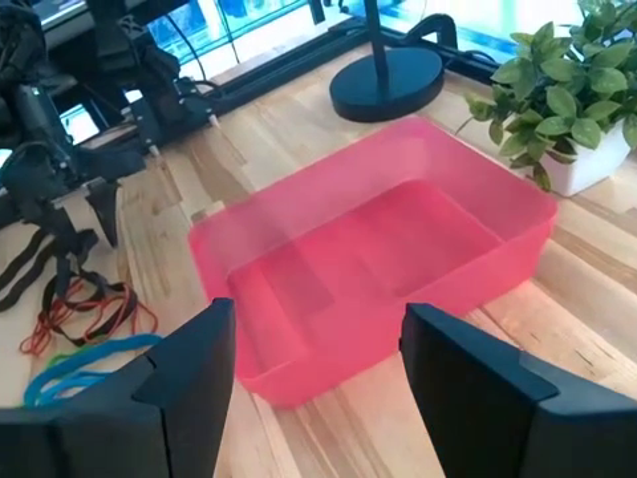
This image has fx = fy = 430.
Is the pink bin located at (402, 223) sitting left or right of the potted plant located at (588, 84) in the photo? Left
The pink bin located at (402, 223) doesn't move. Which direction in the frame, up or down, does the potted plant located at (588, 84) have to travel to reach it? Down
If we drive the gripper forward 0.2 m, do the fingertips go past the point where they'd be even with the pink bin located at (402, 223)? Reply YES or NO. NO
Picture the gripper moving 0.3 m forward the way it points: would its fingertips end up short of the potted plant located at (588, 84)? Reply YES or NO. NO
